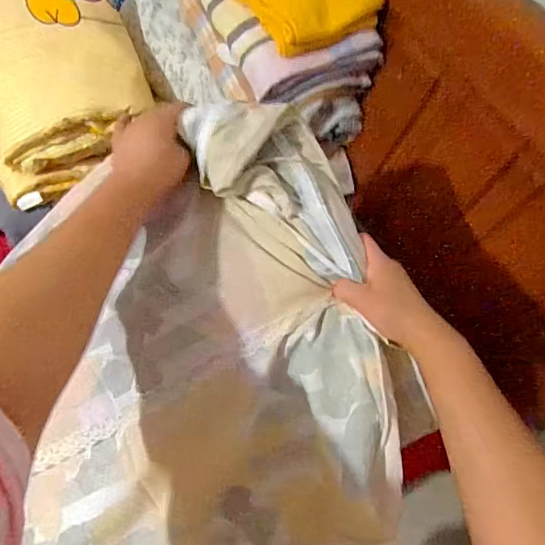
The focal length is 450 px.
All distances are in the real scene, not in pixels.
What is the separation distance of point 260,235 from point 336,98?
1.652 feet

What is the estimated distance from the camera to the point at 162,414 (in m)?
0.447

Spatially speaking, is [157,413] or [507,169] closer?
[157,413]

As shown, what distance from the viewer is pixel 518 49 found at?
2.197 feet

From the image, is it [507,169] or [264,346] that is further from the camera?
[507,169]

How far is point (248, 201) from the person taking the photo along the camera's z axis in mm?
459

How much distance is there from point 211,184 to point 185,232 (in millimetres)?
56

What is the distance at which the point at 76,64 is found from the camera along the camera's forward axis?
30.95 inches

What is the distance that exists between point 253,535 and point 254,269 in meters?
0.266

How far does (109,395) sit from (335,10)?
0.685m

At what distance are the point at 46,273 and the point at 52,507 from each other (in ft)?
0.908

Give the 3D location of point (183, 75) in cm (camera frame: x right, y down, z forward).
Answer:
(-18.1, -40.0, 87.0)

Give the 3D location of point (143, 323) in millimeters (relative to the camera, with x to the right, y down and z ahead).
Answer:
(-129, 50, 446)

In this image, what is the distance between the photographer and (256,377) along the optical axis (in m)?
0.448

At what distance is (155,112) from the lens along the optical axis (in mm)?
446

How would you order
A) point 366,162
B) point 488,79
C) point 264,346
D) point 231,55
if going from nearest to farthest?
point 264,346 < point 488,79 < point 231,55 < point 366,162

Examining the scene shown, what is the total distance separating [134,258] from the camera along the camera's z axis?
1.569 feet

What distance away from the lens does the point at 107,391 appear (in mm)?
457

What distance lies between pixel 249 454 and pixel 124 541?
146mm

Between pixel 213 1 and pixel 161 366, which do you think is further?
pixel 213 1

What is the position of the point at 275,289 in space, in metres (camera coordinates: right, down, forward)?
(0.002, 0.017, 0.459)

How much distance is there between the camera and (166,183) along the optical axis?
0.448m

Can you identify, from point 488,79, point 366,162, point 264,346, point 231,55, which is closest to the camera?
point 264,346
